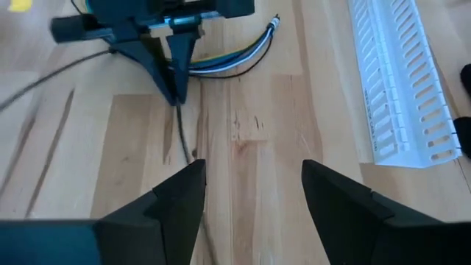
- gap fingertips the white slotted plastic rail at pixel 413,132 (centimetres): 19.9
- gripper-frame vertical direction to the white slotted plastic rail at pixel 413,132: down
